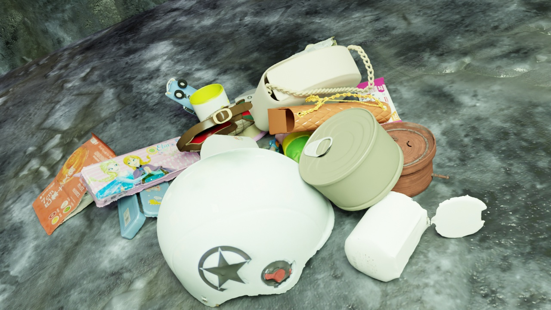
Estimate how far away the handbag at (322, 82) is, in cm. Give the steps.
Opposite edges: (249, 110), (369, 62)
Real size ≈ 25.3 cm
Size in pixels = √((369 − 249)² + (110 − 62)²) = 129 px
Focal length ≈ 390 px
Depth = focal length × real size ÷ size in pixels = 390 × 25.3 ÷ 129 = 76.5 cm
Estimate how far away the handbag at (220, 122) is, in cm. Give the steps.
Opposite edges: (176, 145), (250, 112)
Real size ≈ 15.5 cm
Size in pixels = √((250 − 176)² + (145 − 112)²) = 81 px
Depth = focal length × real size ÷ size in pixels = 390 × 15.5 ÷ 81 = 74.6 cm
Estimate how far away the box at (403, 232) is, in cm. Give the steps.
Opposite edges: (353, 267), (473, 197)
Real size ≈ 17.9 cm
Size in pixels = √((473 − 353)² + (267 − 197)²) = 139 px
Depth = focal length × real size ÷ size in pixels = 390 × 17.9 ÷ 139 = 50.2 cm
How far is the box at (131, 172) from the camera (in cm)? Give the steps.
Opposite edges: (90, 195), (197, 152)
Real size ≈ 23.8 cm
Size in pixels = √((197 − 90)² + (195 − 152)²) = 115 px
Depth = focal length × real size ÷ size in pixels = 390 × 23.8 ÷ 115 = 80.7 cm
